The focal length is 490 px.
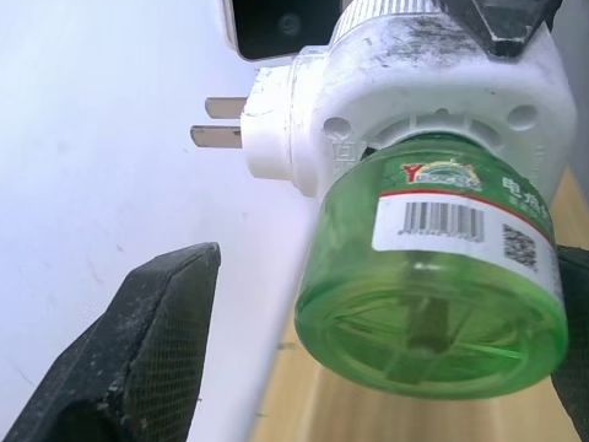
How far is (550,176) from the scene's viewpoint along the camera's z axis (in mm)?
96

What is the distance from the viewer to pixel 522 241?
0.069 meters

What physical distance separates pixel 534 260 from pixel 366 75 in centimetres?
4.5

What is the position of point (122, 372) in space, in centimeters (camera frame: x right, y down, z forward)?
(-2.2, 1.9, 6.3)

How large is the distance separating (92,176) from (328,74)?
1.157 feet

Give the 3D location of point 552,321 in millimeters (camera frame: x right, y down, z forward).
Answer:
(38, 15, 68)

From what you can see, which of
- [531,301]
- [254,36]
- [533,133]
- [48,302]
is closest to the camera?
[531,301]

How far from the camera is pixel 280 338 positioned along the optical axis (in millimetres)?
495

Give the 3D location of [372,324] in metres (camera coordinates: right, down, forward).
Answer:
(0.012, 0.016, 0.075)

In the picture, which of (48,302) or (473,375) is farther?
(48,302)

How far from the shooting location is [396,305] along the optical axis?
70 mm

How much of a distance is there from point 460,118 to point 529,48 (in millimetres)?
17

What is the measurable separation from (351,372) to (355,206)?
0.104ft

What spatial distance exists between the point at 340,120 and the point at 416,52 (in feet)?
0.065

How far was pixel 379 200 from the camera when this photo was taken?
74 mm

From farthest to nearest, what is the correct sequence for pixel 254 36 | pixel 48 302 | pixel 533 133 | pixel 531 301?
pixel 48 302 > pixel 254 36 > pixel 533 133 > pixel 531 301

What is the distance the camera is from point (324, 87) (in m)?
0.097

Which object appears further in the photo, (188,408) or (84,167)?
(84,167)

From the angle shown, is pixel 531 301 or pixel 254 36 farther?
pixel 254 36

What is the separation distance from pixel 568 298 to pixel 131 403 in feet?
0.231

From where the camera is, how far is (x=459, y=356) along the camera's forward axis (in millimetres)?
78

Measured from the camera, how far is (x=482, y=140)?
9.2 centimetres

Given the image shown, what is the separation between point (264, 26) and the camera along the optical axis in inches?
6.36
